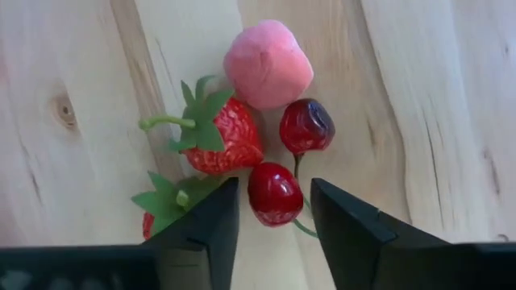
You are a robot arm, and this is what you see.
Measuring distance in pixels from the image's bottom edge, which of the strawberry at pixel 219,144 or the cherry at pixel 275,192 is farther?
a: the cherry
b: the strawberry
b: the strawberry
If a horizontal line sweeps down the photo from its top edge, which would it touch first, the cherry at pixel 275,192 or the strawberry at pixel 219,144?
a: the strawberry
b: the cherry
a: the strawberry
